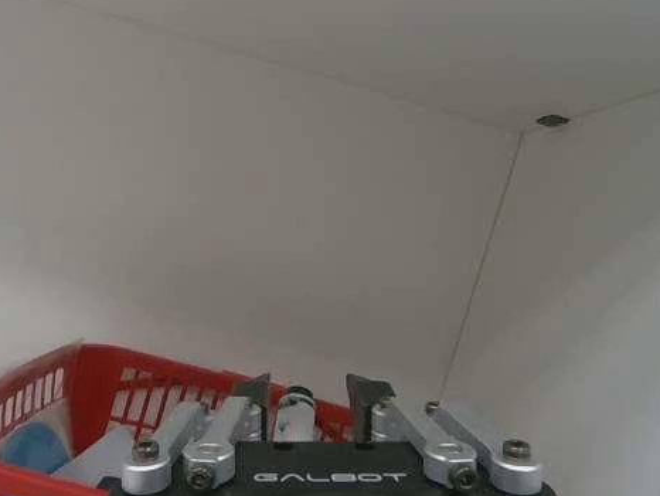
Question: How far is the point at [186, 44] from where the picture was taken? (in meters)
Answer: 0.370

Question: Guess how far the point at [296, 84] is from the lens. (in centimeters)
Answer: 37.9

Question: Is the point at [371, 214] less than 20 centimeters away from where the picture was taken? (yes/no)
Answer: No.

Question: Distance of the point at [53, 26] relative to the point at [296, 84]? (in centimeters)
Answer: 16.7

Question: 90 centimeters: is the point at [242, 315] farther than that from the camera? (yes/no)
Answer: No.

